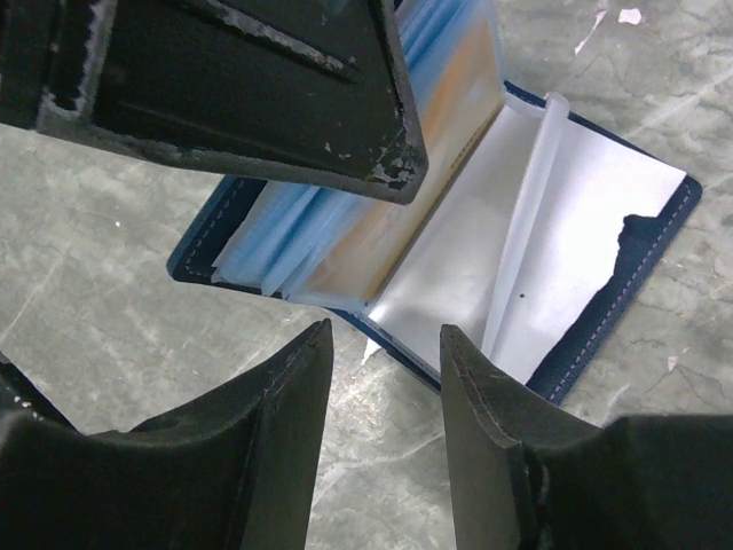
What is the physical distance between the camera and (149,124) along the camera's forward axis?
7.8 centimetres

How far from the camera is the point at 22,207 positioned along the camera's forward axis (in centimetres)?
24.1

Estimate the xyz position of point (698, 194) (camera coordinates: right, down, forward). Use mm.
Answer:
(108, -26, 153)

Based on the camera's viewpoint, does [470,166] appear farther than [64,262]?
No

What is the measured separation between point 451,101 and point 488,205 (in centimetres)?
4.7

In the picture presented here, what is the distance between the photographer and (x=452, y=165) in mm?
167

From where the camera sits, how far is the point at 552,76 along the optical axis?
17.1 centimetres

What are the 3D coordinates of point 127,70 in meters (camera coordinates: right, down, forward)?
(-0.035, -0.030, 0.076)

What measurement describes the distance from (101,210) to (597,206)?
0.205 meters

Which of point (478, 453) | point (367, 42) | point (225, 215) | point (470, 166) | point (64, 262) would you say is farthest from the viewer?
point (64, 262)

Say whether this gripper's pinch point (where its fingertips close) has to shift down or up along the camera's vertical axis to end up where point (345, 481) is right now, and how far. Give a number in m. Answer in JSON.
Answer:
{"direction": "down", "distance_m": 0.057}

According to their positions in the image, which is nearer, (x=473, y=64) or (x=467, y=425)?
(x=467, y=425)

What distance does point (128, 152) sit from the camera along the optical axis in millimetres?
74

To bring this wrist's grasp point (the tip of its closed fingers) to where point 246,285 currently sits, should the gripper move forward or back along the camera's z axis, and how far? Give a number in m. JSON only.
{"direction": "back", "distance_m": 0.020}

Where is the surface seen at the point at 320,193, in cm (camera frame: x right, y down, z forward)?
(-1.1, -2.0, 12.4)

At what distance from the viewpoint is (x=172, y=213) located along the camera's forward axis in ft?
0.705

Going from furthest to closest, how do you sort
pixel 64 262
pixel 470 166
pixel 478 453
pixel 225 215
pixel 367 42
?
pixel 64 262, pixel 470 166, pixel 225 215, pixel 367 42, pixel 478 453

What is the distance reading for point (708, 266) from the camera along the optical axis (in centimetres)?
15.1

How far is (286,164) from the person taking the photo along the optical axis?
94 mm

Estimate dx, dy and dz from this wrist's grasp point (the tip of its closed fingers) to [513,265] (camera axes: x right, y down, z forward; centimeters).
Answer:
(4.5, -2.1, 1.8)

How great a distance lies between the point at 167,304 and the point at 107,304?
31mm

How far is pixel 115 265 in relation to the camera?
0.222m

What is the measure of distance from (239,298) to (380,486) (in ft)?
0.294

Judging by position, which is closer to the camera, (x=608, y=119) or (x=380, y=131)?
(x=380, y=131)

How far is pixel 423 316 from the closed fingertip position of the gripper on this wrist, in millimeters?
32

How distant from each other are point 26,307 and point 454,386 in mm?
217

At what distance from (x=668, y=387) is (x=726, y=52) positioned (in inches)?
4.41
